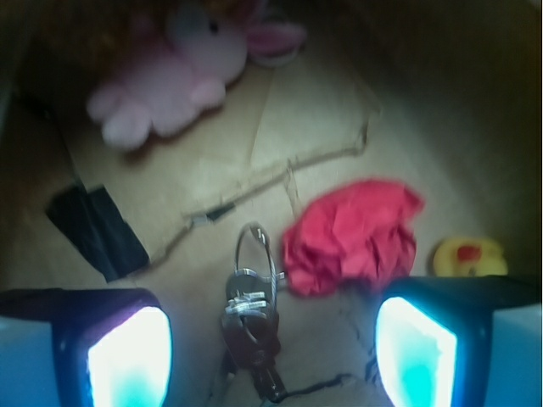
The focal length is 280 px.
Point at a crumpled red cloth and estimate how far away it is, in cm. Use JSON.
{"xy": [353, 234], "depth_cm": 9.2}
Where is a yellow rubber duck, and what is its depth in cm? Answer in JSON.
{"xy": [469, 255], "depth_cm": 11.1}
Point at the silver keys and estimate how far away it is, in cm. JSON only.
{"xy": [252, 317], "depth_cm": 13.1}
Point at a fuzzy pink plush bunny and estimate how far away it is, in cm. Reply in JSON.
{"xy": [182, 69], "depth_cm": 11.6}
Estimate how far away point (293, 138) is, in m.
0.138
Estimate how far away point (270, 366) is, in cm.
13.0
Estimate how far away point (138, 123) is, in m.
0.113
